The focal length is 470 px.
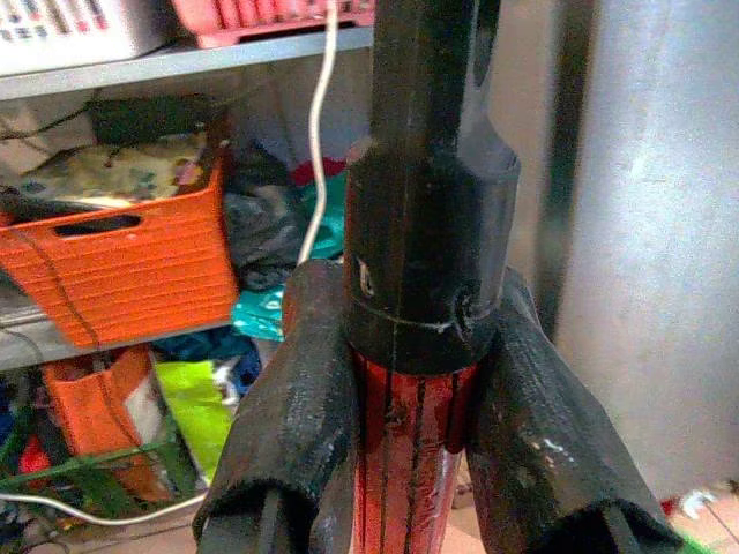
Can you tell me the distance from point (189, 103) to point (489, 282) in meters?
0.846

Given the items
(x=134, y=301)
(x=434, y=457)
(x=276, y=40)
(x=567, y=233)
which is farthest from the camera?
(x=134, y=301)

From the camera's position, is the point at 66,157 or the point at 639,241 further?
the point at 66,157

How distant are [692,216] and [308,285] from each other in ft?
1.704

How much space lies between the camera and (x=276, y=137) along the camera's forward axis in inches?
38.38

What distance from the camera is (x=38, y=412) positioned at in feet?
2.757

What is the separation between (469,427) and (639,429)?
71.4cm

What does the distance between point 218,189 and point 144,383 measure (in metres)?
0.393

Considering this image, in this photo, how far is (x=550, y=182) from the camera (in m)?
0.468

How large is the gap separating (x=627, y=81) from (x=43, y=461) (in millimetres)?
1034

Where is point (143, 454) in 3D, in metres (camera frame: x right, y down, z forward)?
(-0.391, 0.302, 0.812)

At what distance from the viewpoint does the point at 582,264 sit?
485 mm

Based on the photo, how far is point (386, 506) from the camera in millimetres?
90

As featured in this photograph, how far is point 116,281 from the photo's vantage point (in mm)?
630

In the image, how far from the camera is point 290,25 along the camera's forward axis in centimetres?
54.1

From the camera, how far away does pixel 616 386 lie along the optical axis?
1.970 ft

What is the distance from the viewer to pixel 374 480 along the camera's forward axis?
0.285 ft

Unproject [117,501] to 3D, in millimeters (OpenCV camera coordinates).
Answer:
(-464, 408, 863)

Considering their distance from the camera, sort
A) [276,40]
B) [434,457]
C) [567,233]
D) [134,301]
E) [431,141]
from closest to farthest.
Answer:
[431,141] → [434,457] → [567,233] → [276,40] → [134,301]

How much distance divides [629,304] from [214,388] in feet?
2.098

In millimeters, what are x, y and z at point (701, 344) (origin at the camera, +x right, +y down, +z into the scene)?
(415, 82, 588)

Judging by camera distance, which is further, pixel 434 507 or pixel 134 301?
pixel 134 301

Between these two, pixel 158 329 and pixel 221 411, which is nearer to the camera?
pixel 158 329
